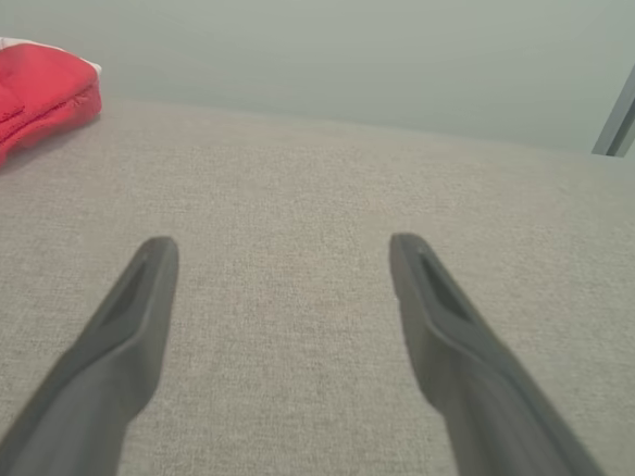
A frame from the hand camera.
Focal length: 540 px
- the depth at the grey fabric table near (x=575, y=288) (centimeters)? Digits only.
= 31.0
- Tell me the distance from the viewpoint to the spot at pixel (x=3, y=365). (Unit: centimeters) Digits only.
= 21.1
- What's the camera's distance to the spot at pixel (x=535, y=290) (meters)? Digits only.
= 0.301
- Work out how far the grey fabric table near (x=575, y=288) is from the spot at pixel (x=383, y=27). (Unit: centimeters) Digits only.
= 50.2
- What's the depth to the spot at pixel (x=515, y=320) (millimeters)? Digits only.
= 282
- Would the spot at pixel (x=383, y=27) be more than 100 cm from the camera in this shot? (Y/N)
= N.
